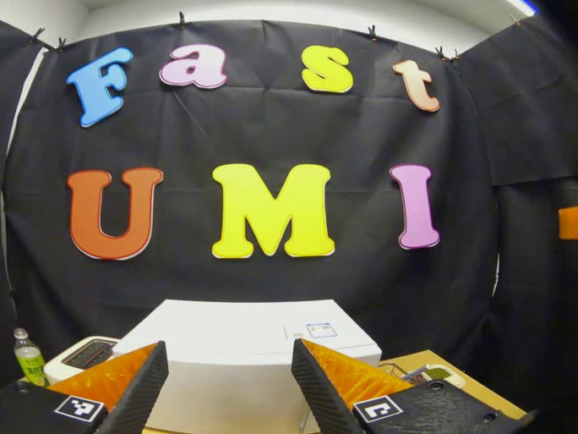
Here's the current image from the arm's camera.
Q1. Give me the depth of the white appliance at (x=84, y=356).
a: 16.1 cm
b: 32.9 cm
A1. b: 32.9 cm

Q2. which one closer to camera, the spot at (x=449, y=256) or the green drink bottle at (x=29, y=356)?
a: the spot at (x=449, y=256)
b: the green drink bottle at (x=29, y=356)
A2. b: the green drink bottle at (x=29, y=356)

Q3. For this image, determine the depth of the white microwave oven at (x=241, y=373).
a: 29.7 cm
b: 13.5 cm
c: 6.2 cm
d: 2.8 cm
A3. a: 29.7 cm

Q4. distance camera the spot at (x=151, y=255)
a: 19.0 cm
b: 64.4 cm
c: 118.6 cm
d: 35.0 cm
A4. b: 64.4 cm

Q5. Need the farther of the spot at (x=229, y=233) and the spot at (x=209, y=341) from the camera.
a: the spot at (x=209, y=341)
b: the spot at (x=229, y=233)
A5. b: the spot at (x=229, y=233)

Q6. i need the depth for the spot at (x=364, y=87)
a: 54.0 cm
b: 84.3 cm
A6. b: 84.3 cm

